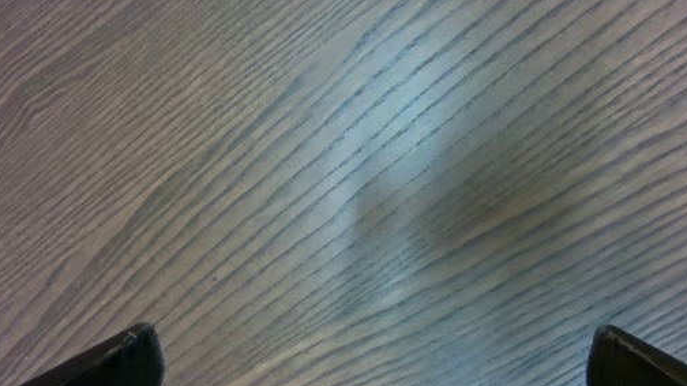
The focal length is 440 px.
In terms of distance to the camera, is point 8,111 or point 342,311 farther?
point 8,111

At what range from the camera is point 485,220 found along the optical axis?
0.725 feet

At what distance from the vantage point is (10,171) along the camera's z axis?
0.285 meters

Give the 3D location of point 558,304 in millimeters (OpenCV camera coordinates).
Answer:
(109, 57, 218)

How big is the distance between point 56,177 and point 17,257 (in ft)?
0.199

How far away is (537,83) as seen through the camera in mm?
207

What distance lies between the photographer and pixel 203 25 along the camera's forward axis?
244mm

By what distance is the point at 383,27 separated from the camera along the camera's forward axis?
0.221 meters

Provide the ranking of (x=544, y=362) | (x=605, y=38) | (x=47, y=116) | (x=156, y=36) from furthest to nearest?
(x=47, y=116) > (x=156, y=36) > (x=544, y=362) > (x=605, y=38)

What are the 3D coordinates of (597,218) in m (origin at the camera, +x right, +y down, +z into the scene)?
(0.125, 0.013, 0.208)

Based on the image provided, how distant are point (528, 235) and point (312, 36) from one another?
0.493ft

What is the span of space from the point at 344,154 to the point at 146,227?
12.7 cm

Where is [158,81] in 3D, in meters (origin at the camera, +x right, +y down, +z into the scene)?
(-0.103, -0.063, 0.254)

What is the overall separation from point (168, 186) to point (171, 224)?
22 millimetres

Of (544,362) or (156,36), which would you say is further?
(156,36)

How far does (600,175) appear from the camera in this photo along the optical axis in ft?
0.675

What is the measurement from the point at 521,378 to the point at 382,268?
9.3 centimetres

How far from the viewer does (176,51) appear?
25.0cm

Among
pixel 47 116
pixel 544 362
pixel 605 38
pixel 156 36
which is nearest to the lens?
pixel 605 38

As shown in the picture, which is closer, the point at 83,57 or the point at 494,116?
the point at 494,116

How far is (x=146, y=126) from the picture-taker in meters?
0.259

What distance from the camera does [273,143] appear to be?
24.3 centimetres

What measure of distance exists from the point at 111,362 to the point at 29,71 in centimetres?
26.3
